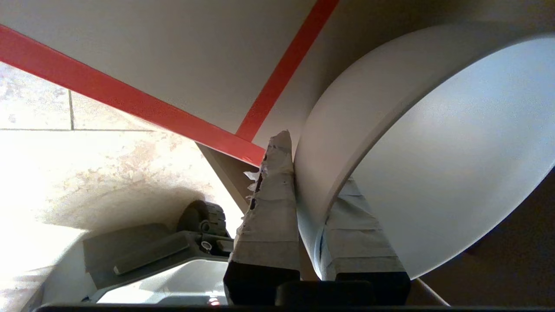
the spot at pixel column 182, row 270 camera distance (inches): 20
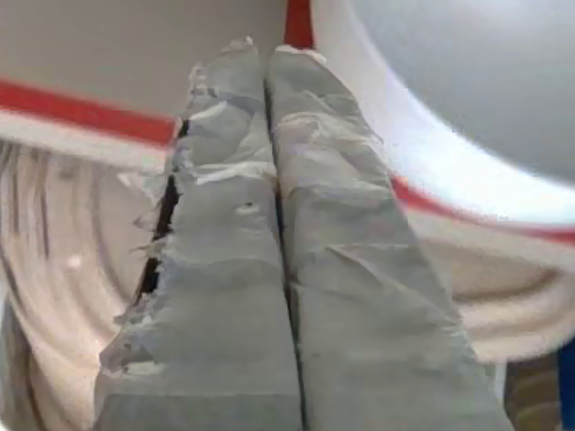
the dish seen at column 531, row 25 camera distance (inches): 11
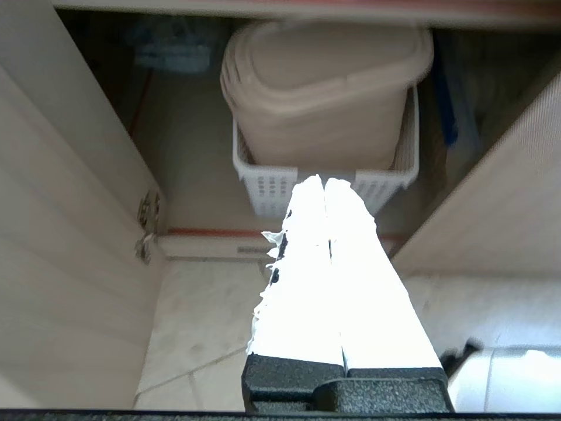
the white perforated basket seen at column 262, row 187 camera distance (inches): 23
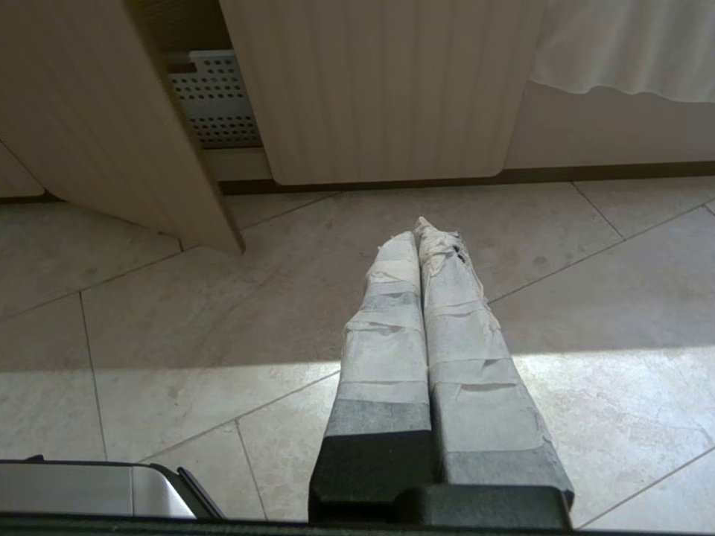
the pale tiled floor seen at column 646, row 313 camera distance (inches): 30
